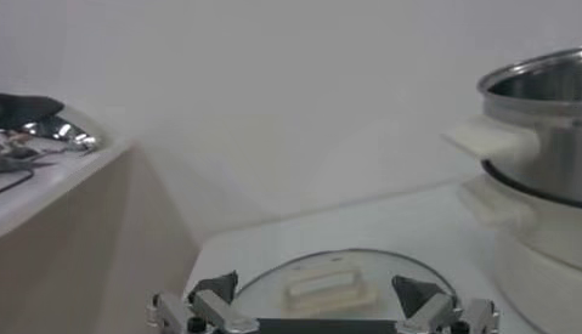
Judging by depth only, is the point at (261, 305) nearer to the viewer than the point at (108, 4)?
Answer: Yes
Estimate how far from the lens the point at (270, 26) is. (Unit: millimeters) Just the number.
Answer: 618
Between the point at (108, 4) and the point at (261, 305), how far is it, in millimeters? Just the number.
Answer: 495
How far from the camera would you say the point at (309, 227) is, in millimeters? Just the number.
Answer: 651
